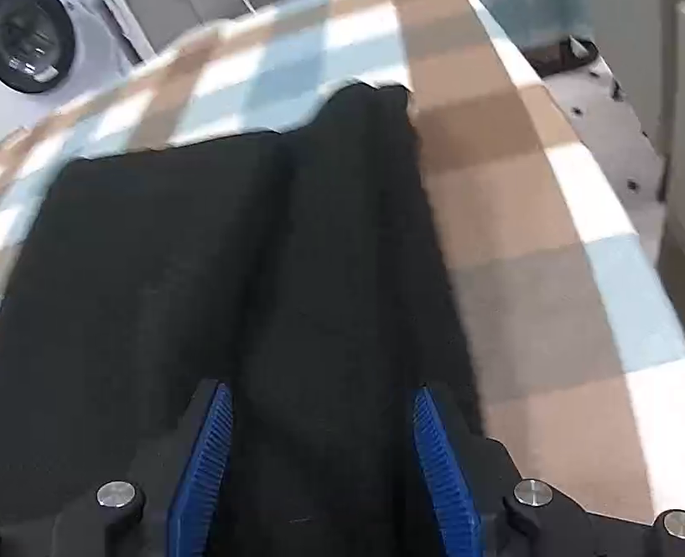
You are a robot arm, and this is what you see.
What distance is the surface at column 0, row 117 from the camera at?
1.997 meters
How far is the surface at column 630, row 81 from where the picture was taken?
0.708 meters
What's the depth to the surface at column 49, row 51?
1.744 meters
What's the camera depth reading for the surface at column 100, row 78?
1.895 meters
Could you estimate how far the surface at column 442, row 452 is from the camera?
0.098 meters
Between the surface at column 615, row 352 and the surface at column 100, row 78, what's the distance?
2.239 meters
Estimate the camera's range to the surface at column 588, row 46.
1.006 meters
How far back from the lens is the surface at column 615, row 352?
0.176 meters
